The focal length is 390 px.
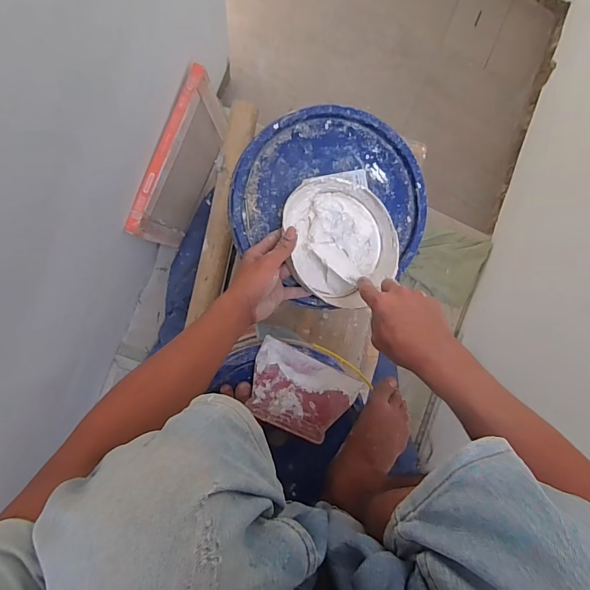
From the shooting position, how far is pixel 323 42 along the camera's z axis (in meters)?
1.926

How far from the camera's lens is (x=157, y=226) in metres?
1.453

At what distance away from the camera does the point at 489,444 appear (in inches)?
11.48

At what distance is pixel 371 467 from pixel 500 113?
2058mm

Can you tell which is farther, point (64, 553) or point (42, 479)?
point (42, 479)

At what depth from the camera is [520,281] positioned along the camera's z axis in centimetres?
160.6

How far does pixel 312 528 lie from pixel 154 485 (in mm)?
155

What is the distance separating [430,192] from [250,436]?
2.067 metres

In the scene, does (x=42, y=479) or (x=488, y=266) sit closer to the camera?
(x=42, y=479)

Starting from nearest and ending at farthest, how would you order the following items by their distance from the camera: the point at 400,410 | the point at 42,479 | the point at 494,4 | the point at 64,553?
the point at 64,553 → the point at 42,479 → the point at 400,410 → the point at 494,4

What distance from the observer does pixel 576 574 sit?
0.208m

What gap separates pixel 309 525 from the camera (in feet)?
1.008

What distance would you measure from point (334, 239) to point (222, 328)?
0.222m

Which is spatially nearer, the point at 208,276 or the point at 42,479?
the point at 42,479

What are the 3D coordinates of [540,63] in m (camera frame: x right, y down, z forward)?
(1.212, -1.143, 1.902)

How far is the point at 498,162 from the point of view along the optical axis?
6.475 ft

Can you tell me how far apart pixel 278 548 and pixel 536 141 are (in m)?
2.219

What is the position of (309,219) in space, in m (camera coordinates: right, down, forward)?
(0.022, -0.113, 0.577)

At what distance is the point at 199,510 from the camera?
203mm

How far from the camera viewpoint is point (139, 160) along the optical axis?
114.9 centimetres

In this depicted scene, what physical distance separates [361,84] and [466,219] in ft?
2.892

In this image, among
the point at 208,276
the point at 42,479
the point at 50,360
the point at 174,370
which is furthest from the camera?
the point at 50,360

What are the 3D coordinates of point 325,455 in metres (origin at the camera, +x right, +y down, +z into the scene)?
(0.050, 0.261, 0.625)
